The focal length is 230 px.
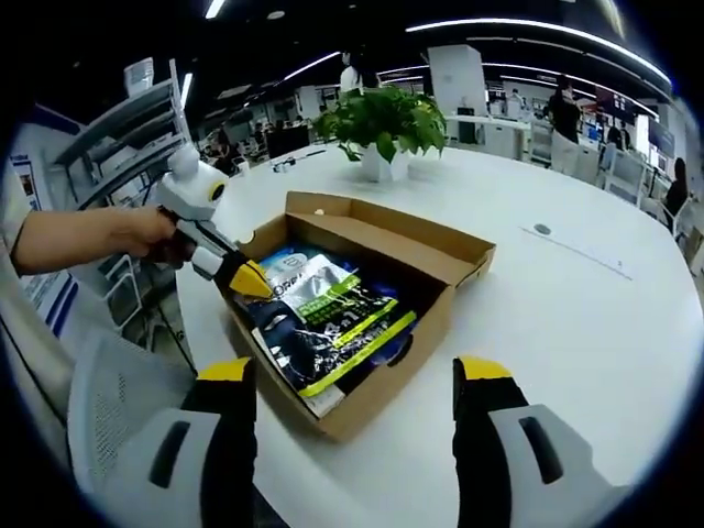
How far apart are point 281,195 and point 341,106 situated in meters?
0.36

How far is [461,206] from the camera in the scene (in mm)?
476

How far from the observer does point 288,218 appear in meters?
0.36

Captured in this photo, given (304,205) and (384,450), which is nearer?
(384,450)

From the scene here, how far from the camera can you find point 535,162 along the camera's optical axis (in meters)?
2.02

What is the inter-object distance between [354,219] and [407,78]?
21.129 ft

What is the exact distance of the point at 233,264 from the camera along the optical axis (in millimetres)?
222

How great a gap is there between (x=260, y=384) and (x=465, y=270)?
0.30 metres

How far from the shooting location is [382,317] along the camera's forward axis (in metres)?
0.20

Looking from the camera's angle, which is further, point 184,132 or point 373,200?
point 184,132

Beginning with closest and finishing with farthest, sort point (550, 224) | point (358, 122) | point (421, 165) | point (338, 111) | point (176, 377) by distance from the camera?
point (176, 377), point (550, 224), point (358, 122), point (338, 111), point (421, 165)

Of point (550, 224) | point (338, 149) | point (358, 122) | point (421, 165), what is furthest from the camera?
point (338, 149)

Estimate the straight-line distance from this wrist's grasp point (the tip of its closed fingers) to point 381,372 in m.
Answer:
0.03

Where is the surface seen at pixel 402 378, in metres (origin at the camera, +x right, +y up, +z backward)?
(0.043, -0.106, -0.184)

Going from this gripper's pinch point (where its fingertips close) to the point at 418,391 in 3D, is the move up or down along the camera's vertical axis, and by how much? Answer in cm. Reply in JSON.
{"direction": "down", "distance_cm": 7.5}

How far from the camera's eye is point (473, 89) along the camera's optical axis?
3.65 metres

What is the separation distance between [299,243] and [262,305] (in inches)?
6.06

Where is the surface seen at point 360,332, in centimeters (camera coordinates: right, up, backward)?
(0.6, -6.1, -18.9)

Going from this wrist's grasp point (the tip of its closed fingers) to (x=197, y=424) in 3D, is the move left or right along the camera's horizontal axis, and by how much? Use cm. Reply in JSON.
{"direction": "left", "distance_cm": 6.3}

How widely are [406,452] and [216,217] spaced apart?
871 mm

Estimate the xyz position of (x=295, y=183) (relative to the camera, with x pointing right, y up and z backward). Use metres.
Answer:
(-0.220, 0.292, -0.827)

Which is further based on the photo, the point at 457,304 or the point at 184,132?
the point at 184,132

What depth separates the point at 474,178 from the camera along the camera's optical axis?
600 mm

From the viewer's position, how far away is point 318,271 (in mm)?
280

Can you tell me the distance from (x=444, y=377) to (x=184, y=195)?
33.0 centimetres

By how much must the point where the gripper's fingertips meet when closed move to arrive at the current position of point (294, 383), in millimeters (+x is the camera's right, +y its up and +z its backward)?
(-58, -41, -32)

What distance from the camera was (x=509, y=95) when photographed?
11.793 ft
